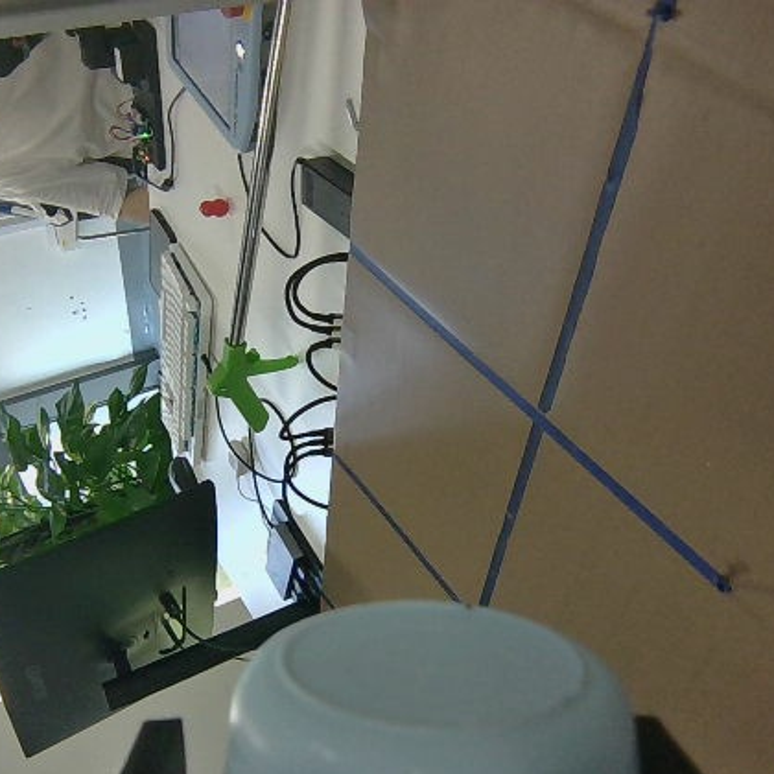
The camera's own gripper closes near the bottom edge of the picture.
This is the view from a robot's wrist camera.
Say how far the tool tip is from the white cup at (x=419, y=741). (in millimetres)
51
